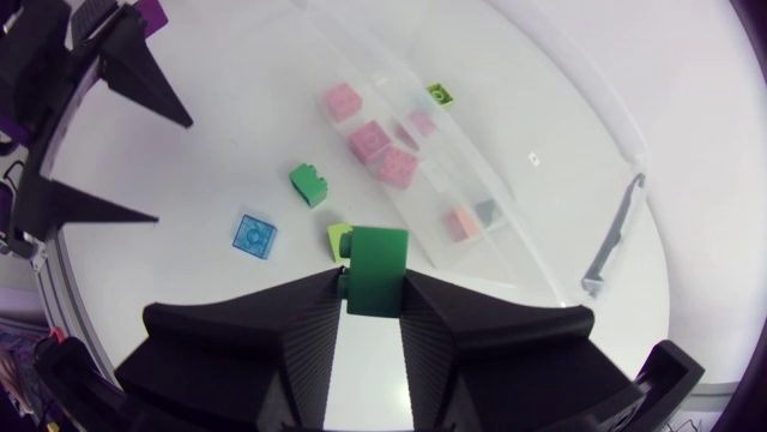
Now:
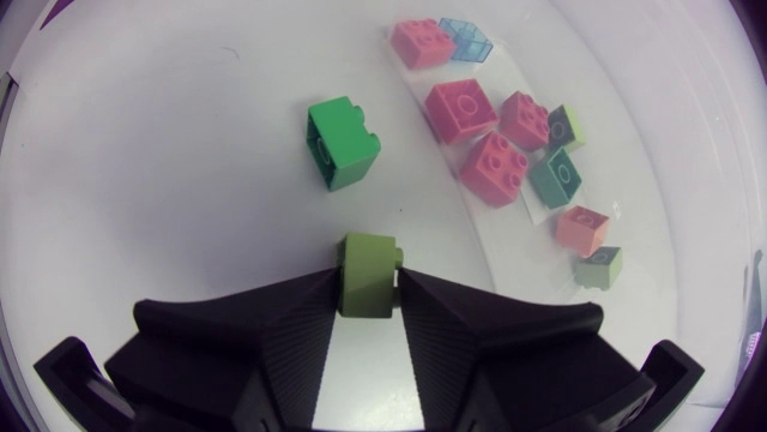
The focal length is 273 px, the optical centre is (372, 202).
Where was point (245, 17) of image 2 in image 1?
[230, 115]
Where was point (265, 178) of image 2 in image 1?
[278, 211]
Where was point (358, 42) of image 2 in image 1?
[304, 113]
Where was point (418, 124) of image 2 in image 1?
[349, 155]
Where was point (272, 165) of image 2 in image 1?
[279, 203]
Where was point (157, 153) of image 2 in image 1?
[215, 214]
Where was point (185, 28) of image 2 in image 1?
[194, 132]
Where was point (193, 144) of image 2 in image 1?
[235, 204]
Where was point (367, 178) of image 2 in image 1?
[328, 196]
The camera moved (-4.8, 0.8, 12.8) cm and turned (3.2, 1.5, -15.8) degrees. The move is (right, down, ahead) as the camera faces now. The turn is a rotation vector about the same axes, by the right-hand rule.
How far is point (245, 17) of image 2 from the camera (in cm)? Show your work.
Match in image 1: (230, 115)
Lens distortion: too large to triangulate
Depth by eye ≈ 15.2 cm
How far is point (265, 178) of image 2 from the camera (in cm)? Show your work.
Match in image 1: (278, 211)
Lens distortion: small
With the camera's turn undone = (278, 211) rotated by (-3.2, -1.5, 15.8) degrees = (269, 199)
Disparity in y = 199 - 178 = 21 px
Pixels from centre = 199 - 202 = -3 px
Depth = (focal length × move down - pixels from centre × move ahead) / disparity = (273 × 0.8 - (-3) × 12.8) / 21 = (218.4 - (-38.4)) / 21 = 256.8 / 21 = 12.2 cm
